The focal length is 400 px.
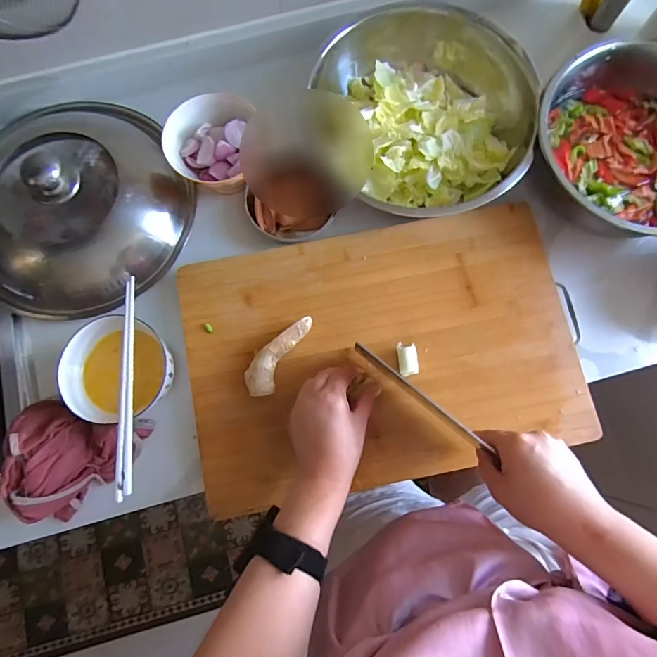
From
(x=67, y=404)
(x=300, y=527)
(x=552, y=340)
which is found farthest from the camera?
(x=552, y=340)

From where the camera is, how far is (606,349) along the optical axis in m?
0.527

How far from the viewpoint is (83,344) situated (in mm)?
476

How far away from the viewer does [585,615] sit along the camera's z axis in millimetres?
259

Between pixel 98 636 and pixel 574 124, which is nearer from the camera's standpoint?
pixel 574 124

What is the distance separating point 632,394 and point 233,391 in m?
1.138

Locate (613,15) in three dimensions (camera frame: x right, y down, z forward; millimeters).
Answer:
(417, -460, 582)

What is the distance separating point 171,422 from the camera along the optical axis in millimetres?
509

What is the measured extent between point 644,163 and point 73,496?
2.740 feet

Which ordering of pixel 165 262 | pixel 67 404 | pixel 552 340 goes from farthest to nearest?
1. pixel 165 262
2. pixel 552 340
3. pixel 67 404

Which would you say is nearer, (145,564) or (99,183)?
(99,183)

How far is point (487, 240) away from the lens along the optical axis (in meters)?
0.529

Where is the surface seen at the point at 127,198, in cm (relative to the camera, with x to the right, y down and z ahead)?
(-25.8, -16.8, 51.1)

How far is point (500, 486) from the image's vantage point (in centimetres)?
37.1

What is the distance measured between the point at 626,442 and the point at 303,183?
3.983ft

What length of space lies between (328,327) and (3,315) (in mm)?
437

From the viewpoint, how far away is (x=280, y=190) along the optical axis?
0.530 metres

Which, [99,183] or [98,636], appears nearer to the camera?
[99,183]

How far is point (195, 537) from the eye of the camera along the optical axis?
119.8 centimetres

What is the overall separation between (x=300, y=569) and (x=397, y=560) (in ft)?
0.322

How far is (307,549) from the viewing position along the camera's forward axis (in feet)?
1.121

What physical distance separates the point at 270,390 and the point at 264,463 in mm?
88

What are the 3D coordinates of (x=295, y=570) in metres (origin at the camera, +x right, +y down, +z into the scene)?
(-0.027, 0.201, 0.330)
